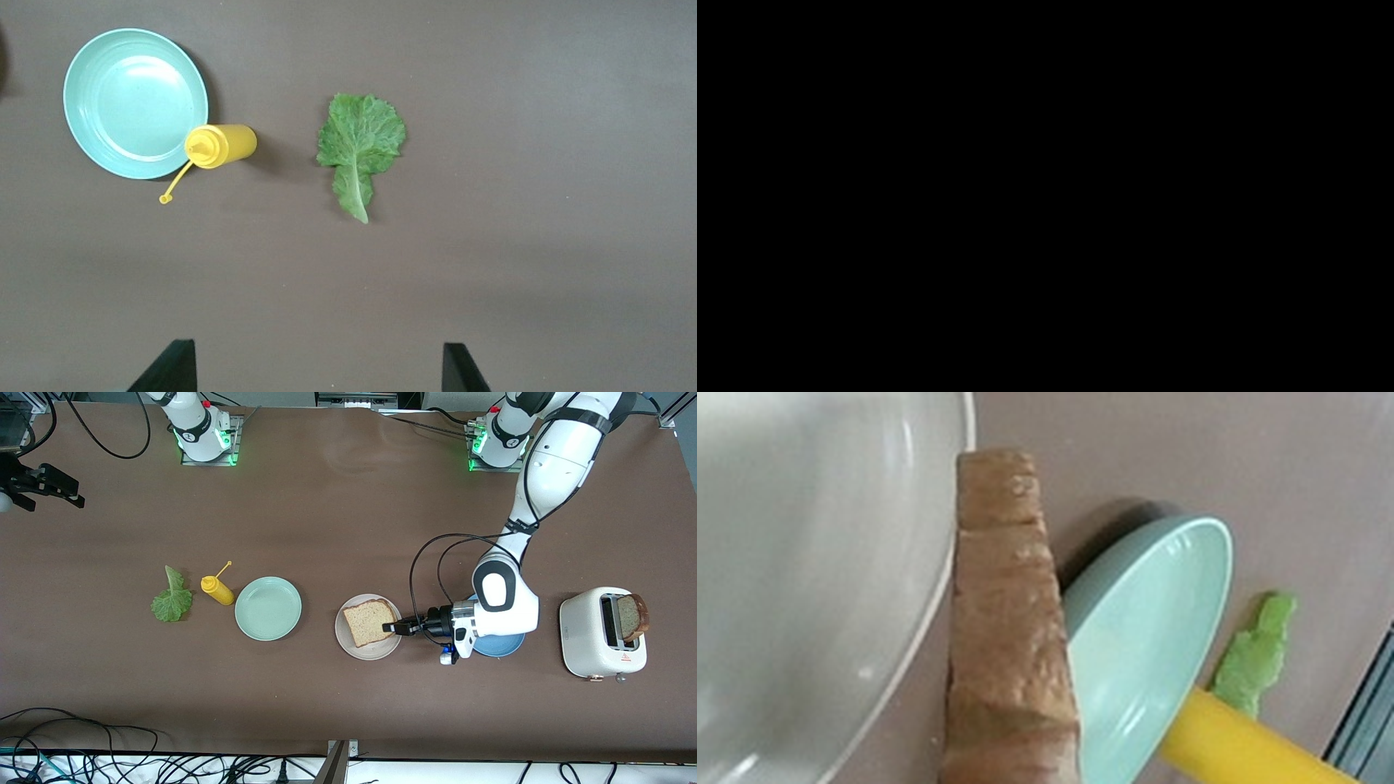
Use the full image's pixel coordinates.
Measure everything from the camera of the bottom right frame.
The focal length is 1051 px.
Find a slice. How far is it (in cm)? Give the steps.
Position in the image: (1016, 680)
Edge pixels: (941, 766), (1079, 766)
Apparent span = 1079 - 941 = 138 px
Real span ≈ 1.8 cm
Distance from the camera = focal length × real span / apparent span = 1051 × 1.8 / 138 = 13.7 cm
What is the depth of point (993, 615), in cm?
16.2
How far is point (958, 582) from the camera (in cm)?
17.2
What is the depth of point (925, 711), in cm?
41.8
